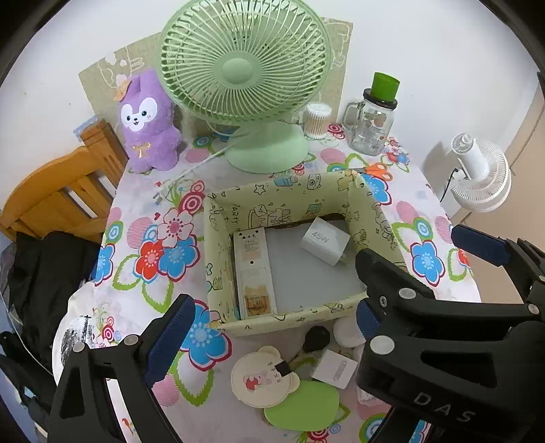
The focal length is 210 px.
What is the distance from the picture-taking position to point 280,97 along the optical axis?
23.1 cm

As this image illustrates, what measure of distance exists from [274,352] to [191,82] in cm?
33.9

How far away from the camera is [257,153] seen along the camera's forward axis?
39.1 centimetres

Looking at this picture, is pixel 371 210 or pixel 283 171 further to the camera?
pixel 283 171

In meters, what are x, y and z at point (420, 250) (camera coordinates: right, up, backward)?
(0.256, -0.044, -0.294)

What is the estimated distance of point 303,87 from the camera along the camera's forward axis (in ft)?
0.741

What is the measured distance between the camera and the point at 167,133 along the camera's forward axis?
1.169 ft

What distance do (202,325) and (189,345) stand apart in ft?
0.113

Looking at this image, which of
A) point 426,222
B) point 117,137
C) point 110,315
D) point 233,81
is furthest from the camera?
point 117,137

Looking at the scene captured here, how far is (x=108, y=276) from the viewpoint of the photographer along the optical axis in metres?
0.275

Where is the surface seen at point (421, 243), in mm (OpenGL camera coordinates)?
(263, -33, -301)

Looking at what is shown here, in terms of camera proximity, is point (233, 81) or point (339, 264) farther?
point (339, 264)

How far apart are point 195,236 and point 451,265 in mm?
455

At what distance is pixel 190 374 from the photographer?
0.203m

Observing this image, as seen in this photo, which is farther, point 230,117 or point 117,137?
point 117,137

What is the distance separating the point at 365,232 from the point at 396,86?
0.973ft

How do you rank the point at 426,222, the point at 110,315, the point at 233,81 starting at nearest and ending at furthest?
1. the point at 233,81
2. the point at 110,315
3. the point at 426,222

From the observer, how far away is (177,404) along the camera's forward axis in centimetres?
17.5

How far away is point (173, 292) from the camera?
26.5 cm

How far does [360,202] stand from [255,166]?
0.213 metres

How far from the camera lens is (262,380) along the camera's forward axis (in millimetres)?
193

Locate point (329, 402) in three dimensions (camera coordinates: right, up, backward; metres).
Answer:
(0.070, -0.218, -0.177)

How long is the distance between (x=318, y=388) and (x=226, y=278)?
6.90 inches
